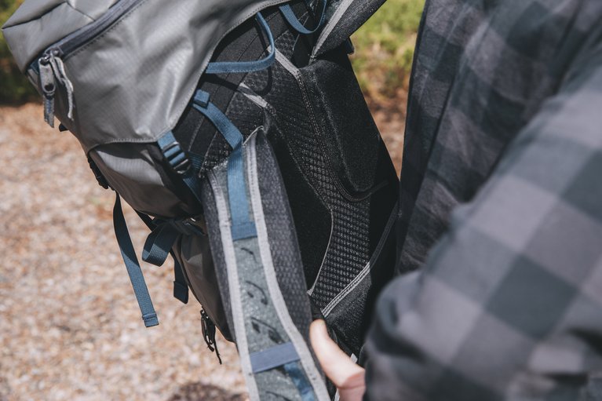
1. Looking at this picture, how long is the zipper pull near [62, 78] (metres)?
Looks like 0.075 m.
2. What's the depth to the zipper pull near [62, 78] (metres)?
Approximately 0.975 m.
3. Teleop here, how wide is the zipper pull near [62, 78] so I can set the jaws (metres)?
Maybe 0.009 m.
